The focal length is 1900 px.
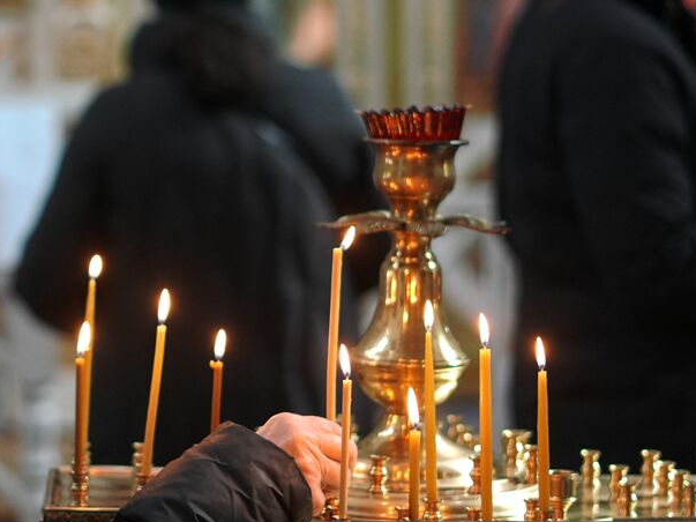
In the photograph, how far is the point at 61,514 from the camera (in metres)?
1.54

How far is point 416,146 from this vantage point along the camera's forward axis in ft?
4.95

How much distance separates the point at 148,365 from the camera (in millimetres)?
3100

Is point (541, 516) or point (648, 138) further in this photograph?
point (648, 138)

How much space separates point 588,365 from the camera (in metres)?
2.70

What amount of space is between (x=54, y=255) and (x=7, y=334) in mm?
2343

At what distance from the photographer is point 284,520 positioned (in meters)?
1.50

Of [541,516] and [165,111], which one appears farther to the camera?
[165,111]

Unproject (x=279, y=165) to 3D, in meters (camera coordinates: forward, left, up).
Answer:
(3.09, 0.11, 0.16)

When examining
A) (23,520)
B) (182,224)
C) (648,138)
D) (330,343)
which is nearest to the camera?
(330,343)

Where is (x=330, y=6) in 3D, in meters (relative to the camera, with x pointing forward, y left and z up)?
(7.53, 0.07, 1.01)

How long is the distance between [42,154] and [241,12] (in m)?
4.10

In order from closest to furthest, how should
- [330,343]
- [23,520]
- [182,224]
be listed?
1. [330,343]
2. [182,224]
3. [23,520]

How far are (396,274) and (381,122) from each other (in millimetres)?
127

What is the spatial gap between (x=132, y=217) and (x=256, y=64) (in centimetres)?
32

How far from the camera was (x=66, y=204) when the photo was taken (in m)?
3.11

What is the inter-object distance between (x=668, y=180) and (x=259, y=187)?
2.54 ft

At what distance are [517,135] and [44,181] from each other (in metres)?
4.54

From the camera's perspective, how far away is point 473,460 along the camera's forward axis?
156 cm

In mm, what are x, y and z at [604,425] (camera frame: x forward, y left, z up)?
(2669, -356, -229)

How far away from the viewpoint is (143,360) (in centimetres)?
308

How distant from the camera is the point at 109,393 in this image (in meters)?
3.11
